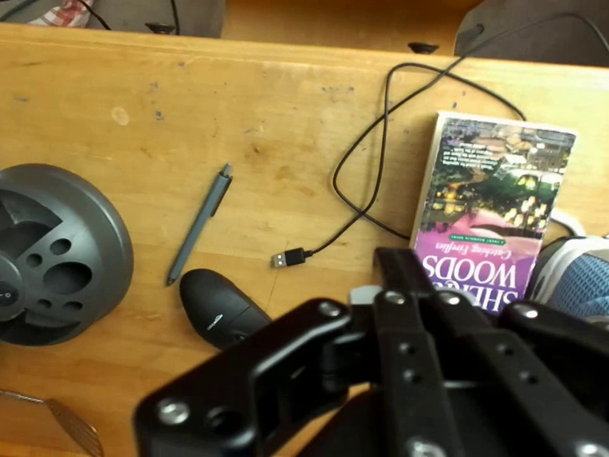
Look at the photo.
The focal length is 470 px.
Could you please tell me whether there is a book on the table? Yes, there is.
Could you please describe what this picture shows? A black gripper reaches over a wooden table holding a paperback book, a pen, a computer mouse, a black USB cable, a round dark grey object and a blue and white shoe.
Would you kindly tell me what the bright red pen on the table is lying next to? The pen is actually dark grey rather than bright red, and it is lying near a black computer mouse.
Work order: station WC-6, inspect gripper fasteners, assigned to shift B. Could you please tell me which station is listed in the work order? Station WC-6
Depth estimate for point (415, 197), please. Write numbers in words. Forty-one centimetres.
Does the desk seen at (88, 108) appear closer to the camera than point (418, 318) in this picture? No.
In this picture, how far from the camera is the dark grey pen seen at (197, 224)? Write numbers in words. Forty-four centimetres.
